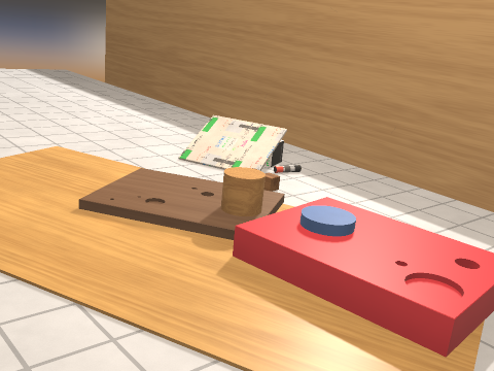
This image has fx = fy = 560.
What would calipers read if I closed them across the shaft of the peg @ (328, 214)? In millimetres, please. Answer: about 54 millimetres
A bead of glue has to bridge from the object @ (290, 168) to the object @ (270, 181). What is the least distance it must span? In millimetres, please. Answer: about 69 millimetres
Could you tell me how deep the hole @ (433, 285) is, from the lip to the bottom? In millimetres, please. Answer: about 5 millimetres
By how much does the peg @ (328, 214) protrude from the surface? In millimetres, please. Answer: about 11 millimetres
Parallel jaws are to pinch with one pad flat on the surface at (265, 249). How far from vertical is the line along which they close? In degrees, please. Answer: about 90 degrees
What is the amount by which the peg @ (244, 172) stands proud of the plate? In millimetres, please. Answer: about 43 millimetres
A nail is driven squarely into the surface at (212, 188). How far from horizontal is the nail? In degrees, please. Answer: about 88 degrees
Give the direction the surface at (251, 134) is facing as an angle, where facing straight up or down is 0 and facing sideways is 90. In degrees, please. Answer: about 28 degrees
